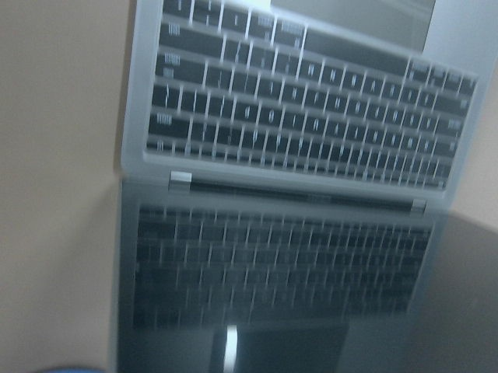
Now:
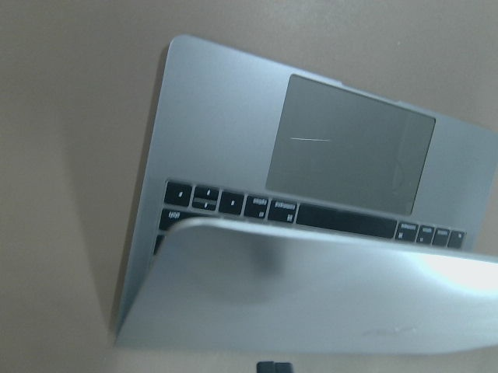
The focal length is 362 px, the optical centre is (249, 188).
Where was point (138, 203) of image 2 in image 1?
[134, 17]
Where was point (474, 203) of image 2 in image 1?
[487, 47]
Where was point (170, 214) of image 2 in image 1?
[170, 29]
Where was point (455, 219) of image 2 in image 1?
[468, 63]
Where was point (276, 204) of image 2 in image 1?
[282, 27]
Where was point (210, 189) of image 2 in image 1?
[211, 3]
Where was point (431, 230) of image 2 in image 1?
[442, 74]
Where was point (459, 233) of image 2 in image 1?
[471, 79]
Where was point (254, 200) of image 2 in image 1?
[259, 21]
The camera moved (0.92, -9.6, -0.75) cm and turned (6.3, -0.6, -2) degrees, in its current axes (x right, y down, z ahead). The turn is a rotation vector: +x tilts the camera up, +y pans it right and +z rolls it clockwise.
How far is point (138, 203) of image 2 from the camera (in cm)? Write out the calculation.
Same point in image 1: (134, 17)
Lens distortion: small
Corrected for the turn = (134, 17) rotated by (-6.3, 0.6, 2) degrees = (148, 60)
Shift in y = 60 - 203 = -143 px
Pixels from centre = 60 - 188 = -128 px
Depth = (focal length * move down - pixels from centre * move ahead) / shift = (362 * (-9.6) - (-128) * (-0.75)) / (-143) = (-3475.2 - 96) / (-143) = -3571.2 / (-143) = 25.0 cm
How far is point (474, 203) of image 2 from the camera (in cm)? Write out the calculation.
Same point in image 1: (487, 47)
Lens distortion: small
Corrected for the turn = (487, 47) rotated by (-6.3, 0.6, 2) degrees = (488, 98)
Shift in y = 98 - 203 = -105 px
Pixels from centre = 98 - 188 = -90 px
Depth = (focal length * move down - pixels from centre * move ahead) / shift = (362 * (-9.6) - (-90) * (-0.75)) / (-105) = (-3475.2 - 67.5) / (-105) = -3542.7 / (-105) = 33.7 cm
